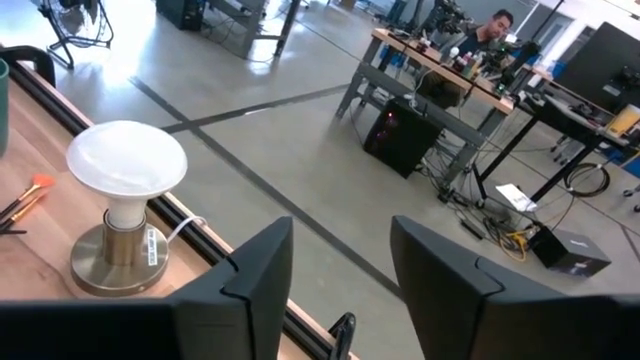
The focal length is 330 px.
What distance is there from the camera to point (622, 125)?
2187 mm

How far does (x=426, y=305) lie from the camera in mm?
81

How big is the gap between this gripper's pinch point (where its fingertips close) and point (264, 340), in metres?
0.047

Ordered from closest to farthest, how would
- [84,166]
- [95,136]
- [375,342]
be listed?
[84,166]
[95,136]
[375,342]

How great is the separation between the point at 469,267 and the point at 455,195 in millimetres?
2885

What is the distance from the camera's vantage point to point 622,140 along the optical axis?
2206 mm

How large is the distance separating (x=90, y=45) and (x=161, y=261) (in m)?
2.599

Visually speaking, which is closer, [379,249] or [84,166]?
[84,166]

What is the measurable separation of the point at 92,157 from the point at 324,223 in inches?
65.18

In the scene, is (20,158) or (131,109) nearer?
(20,158)

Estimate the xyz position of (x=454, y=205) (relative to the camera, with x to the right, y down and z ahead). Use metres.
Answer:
(1.118, 0.230, 2.659)

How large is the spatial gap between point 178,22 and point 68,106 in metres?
3.155

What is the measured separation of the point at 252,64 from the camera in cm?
324.7

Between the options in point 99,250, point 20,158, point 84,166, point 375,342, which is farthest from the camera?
point 375,342

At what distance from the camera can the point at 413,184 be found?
2.652m

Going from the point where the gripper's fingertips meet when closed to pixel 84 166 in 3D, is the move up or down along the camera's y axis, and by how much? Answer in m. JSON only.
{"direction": "up", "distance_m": 0.027}

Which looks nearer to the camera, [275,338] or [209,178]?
[275,338]

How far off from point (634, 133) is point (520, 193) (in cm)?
91.2

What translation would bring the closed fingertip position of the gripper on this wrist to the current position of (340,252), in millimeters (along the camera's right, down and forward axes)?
(110, 386, 1645)

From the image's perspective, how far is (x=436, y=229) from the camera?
2.279 metres

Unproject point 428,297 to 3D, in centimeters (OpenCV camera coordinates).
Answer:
(2.7, 3.0, 8.0)

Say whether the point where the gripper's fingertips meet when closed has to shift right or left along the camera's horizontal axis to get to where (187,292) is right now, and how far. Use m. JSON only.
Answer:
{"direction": "left", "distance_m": 0.035}

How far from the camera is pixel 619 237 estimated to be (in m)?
3.486

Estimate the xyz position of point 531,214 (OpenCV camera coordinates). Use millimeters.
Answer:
(1835, 319, 2772)

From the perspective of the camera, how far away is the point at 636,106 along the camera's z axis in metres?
2.195

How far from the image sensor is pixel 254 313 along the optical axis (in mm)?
63

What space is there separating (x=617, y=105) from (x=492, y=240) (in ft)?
4.111
